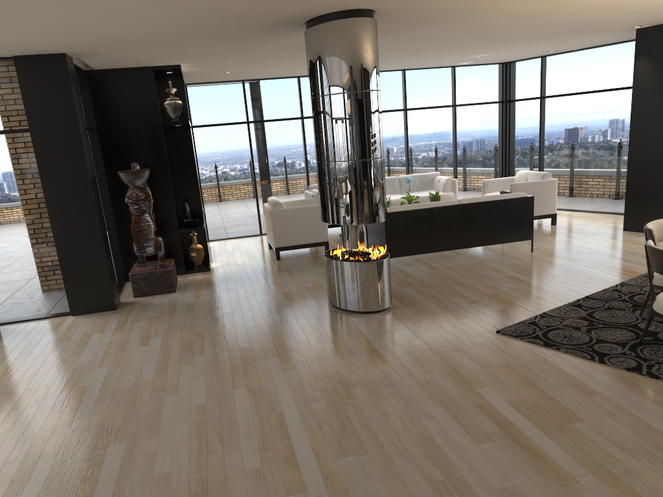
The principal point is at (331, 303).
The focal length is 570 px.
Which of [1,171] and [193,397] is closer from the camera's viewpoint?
[193,397]

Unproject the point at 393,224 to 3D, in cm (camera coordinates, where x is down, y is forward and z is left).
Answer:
(-97, 707, -77)

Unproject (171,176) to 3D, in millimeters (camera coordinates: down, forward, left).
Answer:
(-1758, 7915, 2219)

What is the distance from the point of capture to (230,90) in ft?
32.8

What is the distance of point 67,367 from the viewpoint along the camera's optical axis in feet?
16.2

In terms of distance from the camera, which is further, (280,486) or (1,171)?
(1,171)

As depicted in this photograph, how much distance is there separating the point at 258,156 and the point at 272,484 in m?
8.26

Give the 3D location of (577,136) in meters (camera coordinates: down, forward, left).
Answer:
(-2.94, 10.08, -4.33)

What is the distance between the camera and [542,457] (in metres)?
3.07

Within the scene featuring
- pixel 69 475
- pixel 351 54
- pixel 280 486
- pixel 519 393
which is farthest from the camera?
pixel 351 54

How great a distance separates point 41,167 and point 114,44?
151 centimetres

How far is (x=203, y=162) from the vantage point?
10.2 metres

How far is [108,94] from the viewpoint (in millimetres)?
7242

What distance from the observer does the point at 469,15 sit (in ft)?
18.4

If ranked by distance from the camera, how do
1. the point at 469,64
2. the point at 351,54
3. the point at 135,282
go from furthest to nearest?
the point at 469,64, the point at 135,282, the point at 351,54

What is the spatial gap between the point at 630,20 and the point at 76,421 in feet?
24.3

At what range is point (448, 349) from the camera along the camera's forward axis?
4613 millimetres

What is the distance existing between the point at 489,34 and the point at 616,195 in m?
4.24

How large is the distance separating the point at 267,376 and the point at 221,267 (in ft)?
13.7

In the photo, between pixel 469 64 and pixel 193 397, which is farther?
pixel 469 64

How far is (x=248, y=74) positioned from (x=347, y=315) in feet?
17.4

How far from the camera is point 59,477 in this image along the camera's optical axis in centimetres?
326

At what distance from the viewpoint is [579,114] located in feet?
32.7
